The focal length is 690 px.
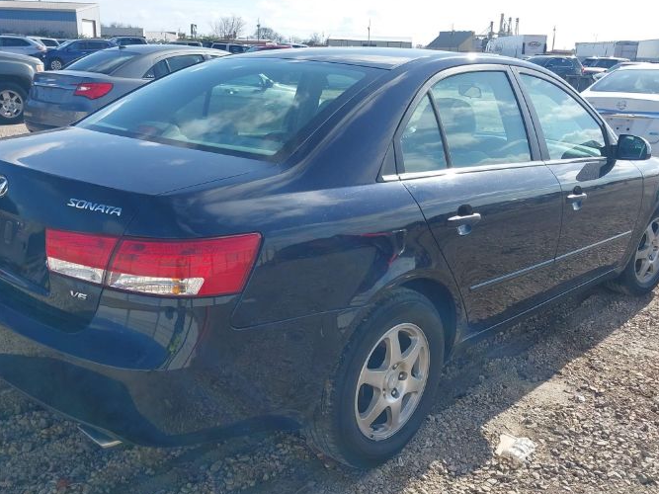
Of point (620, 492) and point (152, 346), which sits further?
point (620, 492)

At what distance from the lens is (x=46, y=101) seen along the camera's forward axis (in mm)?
7980

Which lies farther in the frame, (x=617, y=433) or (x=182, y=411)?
(x=617, y=433)

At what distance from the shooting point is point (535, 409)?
3.54 meters

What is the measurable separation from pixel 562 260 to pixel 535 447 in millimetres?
1154

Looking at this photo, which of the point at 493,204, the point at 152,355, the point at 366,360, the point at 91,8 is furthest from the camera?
the point at 91,8

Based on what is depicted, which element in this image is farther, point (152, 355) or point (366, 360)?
point (366, 360)

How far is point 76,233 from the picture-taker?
86.1 inches

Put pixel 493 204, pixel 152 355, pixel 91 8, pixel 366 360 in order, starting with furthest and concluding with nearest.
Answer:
pixel 91 8
pixel 493 204
pixel 366 360
pixel 152 355

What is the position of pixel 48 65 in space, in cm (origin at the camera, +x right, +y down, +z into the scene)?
(-1054, -681, 2576)

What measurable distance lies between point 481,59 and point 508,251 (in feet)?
3.28

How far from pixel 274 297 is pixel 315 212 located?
35cm

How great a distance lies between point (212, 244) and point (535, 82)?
251cm

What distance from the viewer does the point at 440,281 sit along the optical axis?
296cm

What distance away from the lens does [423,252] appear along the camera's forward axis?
9.22 feet

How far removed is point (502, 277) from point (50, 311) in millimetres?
2098

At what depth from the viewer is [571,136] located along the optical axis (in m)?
4.15

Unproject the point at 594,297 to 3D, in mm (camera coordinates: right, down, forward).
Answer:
(1956, 378, 5177)

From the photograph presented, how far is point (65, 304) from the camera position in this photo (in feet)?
7.37

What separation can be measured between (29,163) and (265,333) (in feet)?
3.50

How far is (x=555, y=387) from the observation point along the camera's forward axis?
12.4 ft

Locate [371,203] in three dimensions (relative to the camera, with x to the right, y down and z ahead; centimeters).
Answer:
(16, -17, 263)

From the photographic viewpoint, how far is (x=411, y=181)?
2853mm
